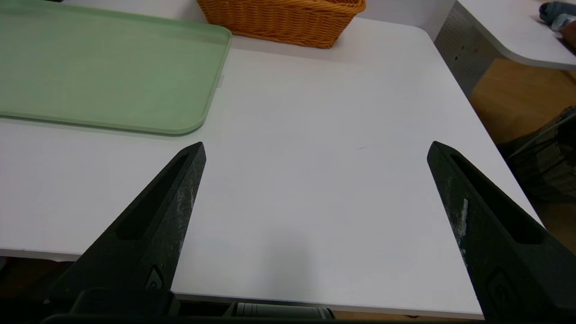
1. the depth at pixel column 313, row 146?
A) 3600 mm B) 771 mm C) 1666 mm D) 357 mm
D
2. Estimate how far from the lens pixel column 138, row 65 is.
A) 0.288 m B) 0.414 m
B
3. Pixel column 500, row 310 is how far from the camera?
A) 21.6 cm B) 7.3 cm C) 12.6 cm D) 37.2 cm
B
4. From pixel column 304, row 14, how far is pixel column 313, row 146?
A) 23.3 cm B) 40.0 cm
A
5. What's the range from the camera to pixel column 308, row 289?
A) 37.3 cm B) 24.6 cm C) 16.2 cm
B
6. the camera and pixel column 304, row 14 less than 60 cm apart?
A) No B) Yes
B
